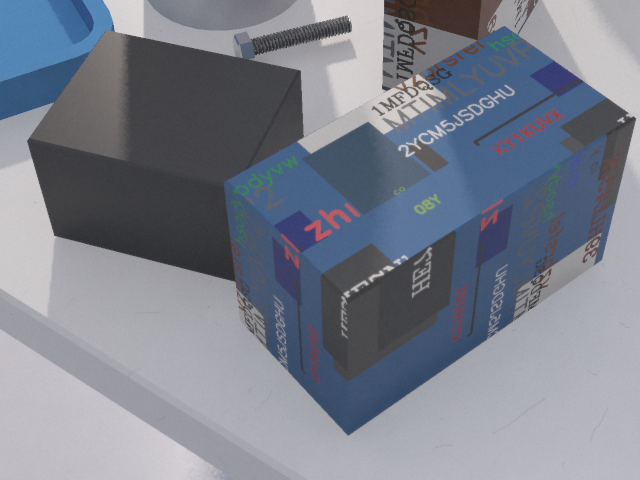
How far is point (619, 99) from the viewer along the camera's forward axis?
498 millimetres

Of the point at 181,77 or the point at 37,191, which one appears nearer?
the point at 181,77

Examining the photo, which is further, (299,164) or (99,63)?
(99,63)

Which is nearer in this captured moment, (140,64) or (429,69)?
(429,69)

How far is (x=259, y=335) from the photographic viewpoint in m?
0.416

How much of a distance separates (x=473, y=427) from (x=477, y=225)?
0.075 m

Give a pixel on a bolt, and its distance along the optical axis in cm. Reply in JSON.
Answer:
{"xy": [289, 37], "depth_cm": 51.7}

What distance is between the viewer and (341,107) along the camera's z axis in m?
0.499

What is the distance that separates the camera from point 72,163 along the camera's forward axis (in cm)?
41.7

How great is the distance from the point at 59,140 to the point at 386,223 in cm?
12.8

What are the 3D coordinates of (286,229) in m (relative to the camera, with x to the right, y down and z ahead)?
(-0.010, -0.003, 0.357)

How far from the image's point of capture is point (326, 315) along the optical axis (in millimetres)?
356

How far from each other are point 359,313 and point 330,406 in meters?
0.057

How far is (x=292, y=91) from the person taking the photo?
433 mm

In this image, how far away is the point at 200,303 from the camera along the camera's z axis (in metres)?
0.432

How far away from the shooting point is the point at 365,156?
37.6 cm

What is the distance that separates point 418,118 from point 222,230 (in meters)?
0.081

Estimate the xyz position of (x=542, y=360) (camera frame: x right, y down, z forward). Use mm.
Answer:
(77, 42, 412)
